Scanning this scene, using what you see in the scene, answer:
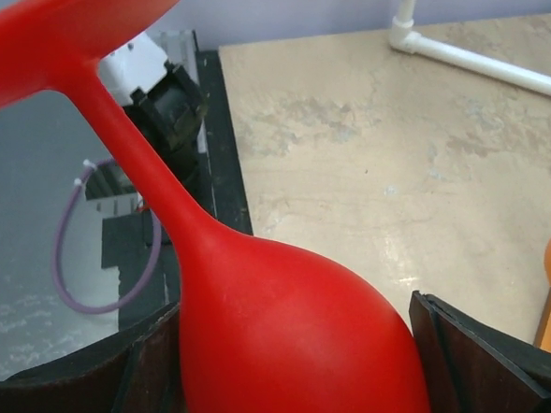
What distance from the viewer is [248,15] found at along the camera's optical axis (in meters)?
0.674

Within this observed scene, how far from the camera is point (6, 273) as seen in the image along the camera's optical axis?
1.506 ft

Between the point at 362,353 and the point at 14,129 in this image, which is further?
the point at 14,129

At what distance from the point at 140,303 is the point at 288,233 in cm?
17.4

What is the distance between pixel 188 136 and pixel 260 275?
1.148 ft

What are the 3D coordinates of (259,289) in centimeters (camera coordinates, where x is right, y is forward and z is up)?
(-0.4, 9.9, -2.0)

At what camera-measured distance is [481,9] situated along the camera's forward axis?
2.337 ft

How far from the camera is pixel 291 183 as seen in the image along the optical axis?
0.515 metres

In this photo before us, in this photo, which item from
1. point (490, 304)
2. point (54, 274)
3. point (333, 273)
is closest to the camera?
point (333, 273)

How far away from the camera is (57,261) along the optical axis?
463 mm

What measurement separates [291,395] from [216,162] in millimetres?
474

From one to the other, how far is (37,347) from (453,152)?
1.742 ft

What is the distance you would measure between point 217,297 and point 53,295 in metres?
0.411

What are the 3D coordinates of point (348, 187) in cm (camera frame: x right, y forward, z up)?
(9.3, 51.0, 2.4)

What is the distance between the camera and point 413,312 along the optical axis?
136mm

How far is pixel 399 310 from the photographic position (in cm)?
41.6

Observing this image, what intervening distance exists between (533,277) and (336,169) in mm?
267

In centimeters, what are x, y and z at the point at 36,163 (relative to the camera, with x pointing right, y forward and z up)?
(-30.1, 54.5, 5.5)

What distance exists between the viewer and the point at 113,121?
10.5 cm

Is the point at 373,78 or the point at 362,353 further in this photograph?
the point at 373,78

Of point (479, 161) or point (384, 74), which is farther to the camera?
point (384, 74)

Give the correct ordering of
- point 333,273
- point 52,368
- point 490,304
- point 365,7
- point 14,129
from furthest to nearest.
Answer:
point 365,7, point 14,129, point 490,304, point 333,273, point 52,368

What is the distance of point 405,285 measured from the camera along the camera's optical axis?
0.432m
